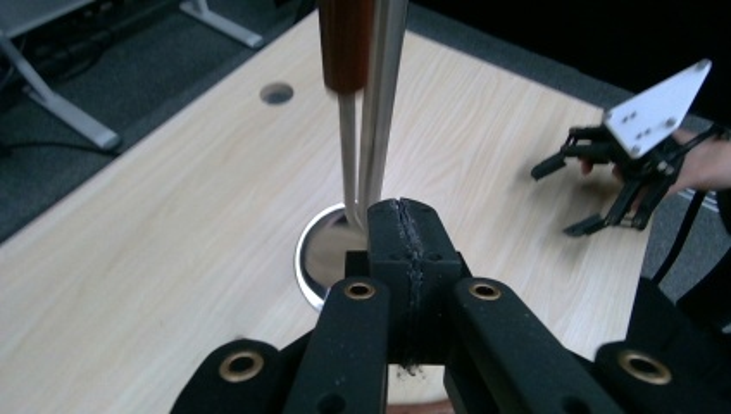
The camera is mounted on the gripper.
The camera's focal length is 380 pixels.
Input: Does the gap between the lens and the pole seen at [385, 87] exceed 500 mm? Yes or no?
Output: No.
Input: Taking depth into account, what's the distance between the point at [304, 256] and the pole seen at [385, 87], in mm? Reply in plain English.
Output: It comes to 243 mm.
Input: What's the distance from my viewpoint to the point at [62, 185], in mm? Reply in plain English.
Output: I'd say 1251 mm.
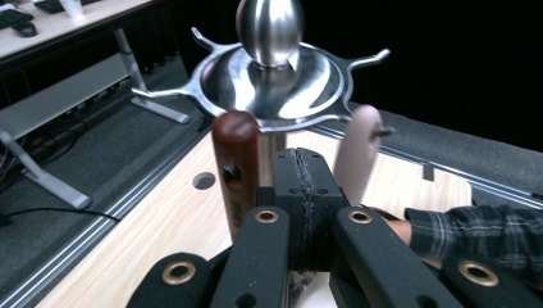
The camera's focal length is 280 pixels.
Input: Does the gap between the lens and the point at [71, 89] exceed 750 mm? Yes or no?
Output: Yes.
Input: Taking depth into account, what's the distance between the point at [156, 112] and the point at [64, 103], in mm? Reply in plain English.
Output: It comes to 514 mm.
Input: What's the distance from my viewpoint to the point at [7, 189], in mm? Reply in plain English.
Output: I'd say 1467 mm.
